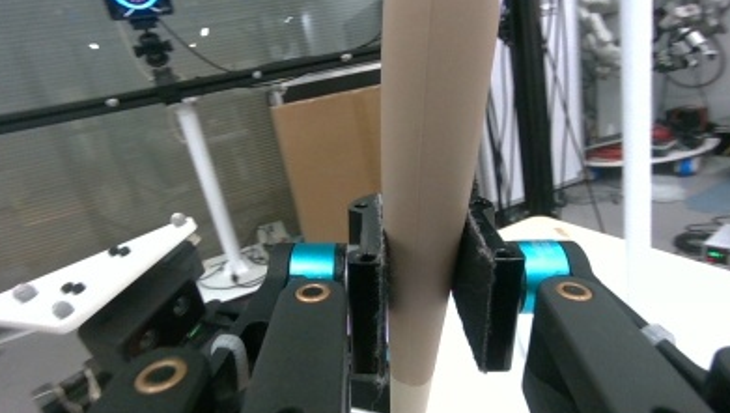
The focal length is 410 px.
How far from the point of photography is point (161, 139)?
2382mm

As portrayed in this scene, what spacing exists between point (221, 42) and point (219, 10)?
16.0 centimetres

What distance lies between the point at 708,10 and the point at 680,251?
1.89 m

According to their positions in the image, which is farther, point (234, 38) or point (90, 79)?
point (234, 38)

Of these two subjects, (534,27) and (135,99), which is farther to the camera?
(534,27)

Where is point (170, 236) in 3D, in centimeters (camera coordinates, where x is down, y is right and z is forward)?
(1.3, -8.4, 17.7)

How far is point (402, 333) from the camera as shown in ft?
0.34

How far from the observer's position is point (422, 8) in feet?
0.22

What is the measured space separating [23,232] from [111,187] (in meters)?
0.48

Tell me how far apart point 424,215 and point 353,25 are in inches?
102.16

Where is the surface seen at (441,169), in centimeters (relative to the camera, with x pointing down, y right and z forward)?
(-0.7, 1.5, 8.0)

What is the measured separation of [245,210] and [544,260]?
99.96 inches

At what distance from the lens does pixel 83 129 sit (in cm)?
222.6

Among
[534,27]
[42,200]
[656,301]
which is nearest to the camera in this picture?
[656,301]

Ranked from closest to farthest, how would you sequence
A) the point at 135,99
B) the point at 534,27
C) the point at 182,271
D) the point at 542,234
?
the point at 182,271 → the point at 542,234 → the point at 135,99 → the point at 534,27

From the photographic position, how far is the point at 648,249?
333 millimetres

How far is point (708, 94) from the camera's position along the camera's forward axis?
2734mm

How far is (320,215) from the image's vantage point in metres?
1.93

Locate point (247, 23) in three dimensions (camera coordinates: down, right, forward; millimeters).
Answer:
(-1014, -649, 2272)

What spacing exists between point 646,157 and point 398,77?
0.32 metres

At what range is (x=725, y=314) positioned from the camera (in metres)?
0.36

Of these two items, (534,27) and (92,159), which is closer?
(534,27)

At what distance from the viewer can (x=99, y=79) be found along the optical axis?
198.5cm
